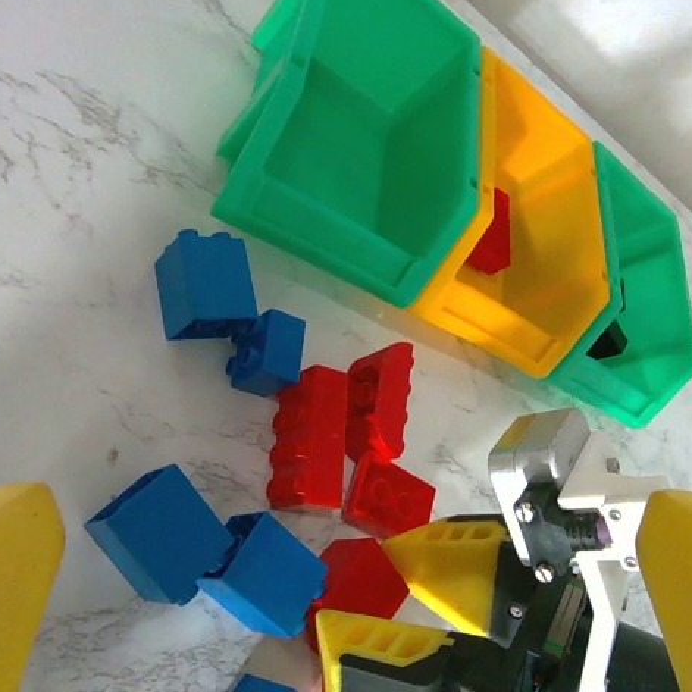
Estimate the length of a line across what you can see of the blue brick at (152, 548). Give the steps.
Physical size ≈ 4.0 cm
Edges: (122, 574), (206, 505)
Size in pixels = √((206 - 122)² + (574 - 505)²) = 109 px
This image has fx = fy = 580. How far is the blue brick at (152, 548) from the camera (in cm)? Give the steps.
Distance = focal length × physical size / size in pixels = 580 × 4.0 / 109 = 21.3 cm
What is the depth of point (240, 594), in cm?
21.5
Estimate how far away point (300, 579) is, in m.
0.231
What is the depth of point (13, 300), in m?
0.227
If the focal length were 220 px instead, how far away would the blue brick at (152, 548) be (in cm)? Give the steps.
Distance = focal length × physical size / size in pixels = 220 × 4.0 / 109 = 8.1 cm
